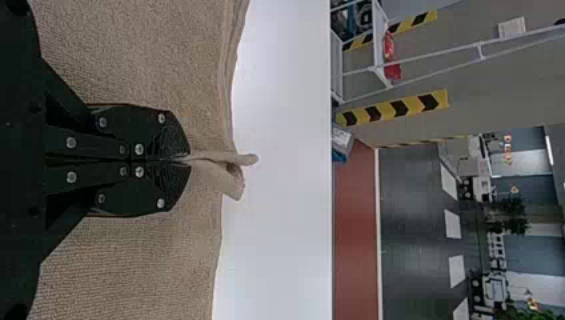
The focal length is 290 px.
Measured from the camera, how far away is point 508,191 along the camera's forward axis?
36.032 feet

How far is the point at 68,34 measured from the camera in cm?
19.0

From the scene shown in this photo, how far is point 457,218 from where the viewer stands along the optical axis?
6.901 metres

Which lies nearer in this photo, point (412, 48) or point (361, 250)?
point (412, 48)

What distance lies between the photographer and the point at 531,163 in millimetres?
9854

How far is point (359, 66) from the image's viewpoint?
7.462 ft

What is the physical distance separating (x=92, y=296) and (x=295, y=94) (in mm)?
326

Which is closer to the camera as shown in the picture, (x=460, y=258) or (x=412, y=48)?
(x=412, y=48)

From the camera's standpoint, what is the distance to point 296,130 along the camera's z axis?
41.0 centimetres

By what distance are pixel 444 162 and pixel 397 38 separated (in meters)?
4.976

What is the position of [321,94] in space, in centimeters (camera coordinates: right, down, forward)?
(5.8, -10.7, 48.0)

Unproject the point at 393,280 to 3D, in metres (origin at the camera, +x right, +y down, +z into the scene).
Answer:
(1.118, 1.274, 3.008)

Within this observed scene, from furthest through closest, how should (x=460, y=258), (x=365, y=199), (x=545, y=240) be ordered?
(x=545, y=240) → (x=460, y=258) → (x=365, y=199)

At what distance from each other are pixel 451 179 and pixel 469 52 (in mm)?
5759

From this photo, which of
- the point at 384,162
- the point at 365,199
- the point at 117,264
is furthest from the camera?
the point at 384,162

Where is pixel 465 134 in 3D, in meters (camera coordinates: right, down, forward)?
(1.466, -0.203, 2.354)

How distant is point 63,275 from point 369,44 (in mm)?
2422

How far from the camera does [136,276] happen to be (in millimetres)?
212

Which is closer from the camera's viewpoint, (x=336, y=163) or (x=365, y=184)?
(x=336, y=163)

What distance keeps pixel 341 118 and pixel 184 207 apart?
214.4 centimetres

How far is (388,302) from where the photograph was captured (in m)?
2.828

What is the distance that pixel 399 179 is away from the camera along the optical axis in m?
3.579

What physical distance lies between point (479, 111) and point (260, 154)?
2116 millimetres
